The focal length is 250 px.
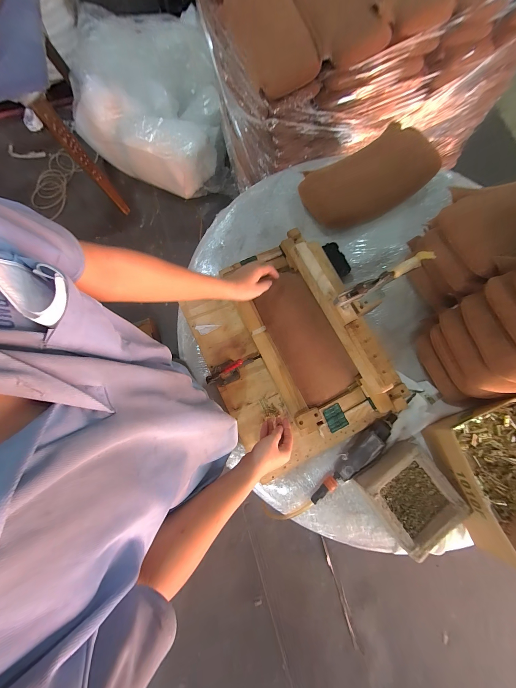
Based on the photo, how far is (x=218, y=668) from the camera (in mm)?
1157

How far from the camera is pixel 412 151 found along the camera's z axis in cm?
76.4

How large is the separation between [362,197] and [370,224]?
0.287 feet

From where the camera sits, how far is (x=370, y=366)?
1.786 feet

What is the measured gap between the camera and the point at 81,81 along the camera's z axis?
1459mm

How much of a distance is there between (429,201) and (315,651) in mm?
1914

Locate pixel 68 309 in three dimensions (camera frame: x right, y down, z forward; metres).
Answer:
(-0.148, -0.027, 0.194)

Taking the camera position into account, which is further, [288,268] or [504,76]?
[504,76]

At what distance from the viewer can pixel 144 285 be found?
421 mm

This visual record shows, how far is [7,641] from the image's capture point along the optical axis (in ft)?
0.41

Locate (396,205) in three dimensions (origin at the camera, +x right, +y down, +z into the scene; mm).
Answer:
(436, -437, 785)

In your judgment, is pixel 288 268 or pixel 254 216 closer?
pixel 288 268

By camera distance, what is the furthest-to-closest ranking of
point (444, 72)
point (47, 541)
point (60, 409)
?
point (444, 72) > point (60, 409) > point (47, 541)

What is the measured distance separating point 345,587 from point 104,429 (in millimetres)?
1554

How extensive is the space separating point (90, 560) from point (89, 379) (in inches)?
4.83

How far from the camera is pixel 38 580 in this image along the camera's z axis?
0.451 ft

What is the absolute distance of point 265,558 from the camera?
1.24m

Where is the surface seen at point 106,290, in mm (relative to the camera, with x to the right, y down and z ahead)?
(-232, -82, 381)

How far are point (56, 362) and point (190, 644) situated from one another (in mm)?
1728

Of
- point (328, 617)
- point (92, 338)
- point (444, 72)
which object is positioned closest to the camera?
point (92, 338)

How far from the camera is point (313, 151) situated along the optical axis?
964 millimetres

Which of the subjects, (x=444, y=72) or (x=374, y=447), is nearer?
(x=374, y=447)

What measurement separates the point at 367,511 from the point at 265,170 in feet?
4.28
